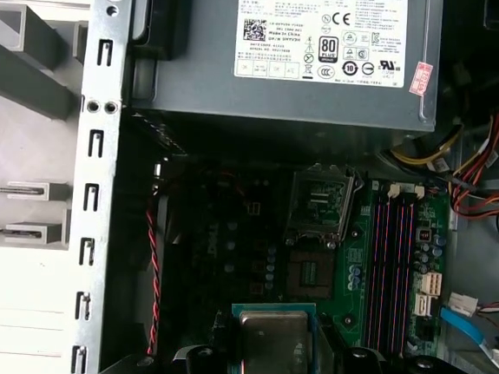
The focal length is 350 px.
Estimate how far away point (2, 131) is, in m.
0.306
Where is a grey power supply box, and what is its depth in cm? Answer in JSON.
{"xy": [311, 70], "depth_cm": 15.5}
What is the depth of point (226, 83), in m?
0.155
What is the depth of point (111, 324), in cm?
14.8
